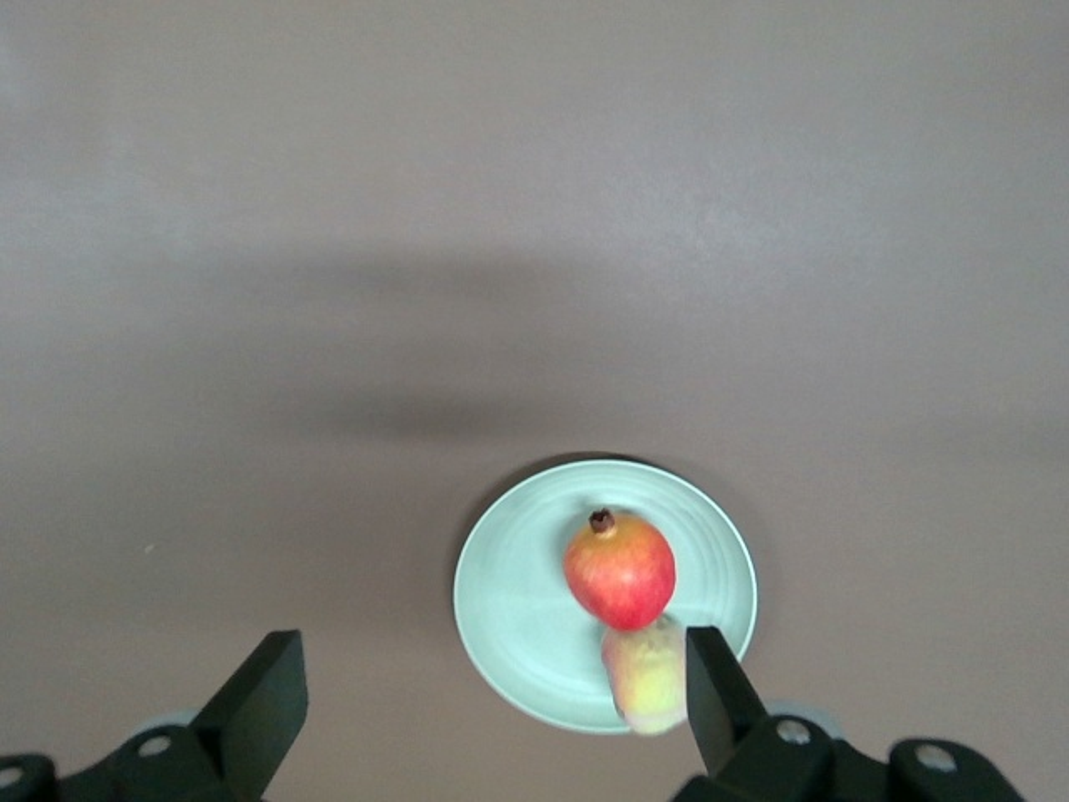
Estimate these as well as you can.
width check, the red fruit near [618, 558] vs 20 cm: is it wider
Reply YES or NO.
NO

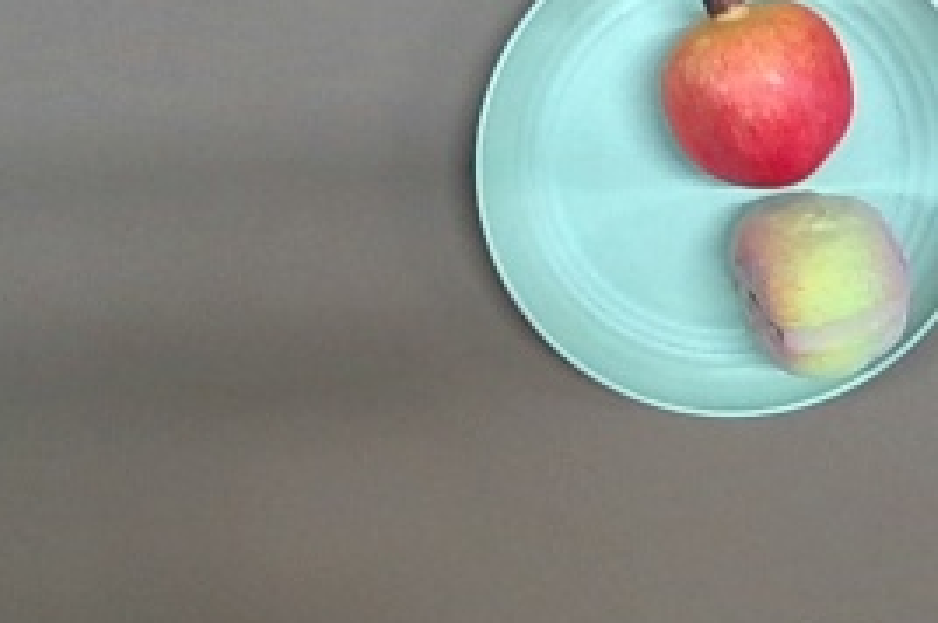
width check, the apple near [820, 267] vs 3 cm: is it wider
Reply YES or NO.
YES

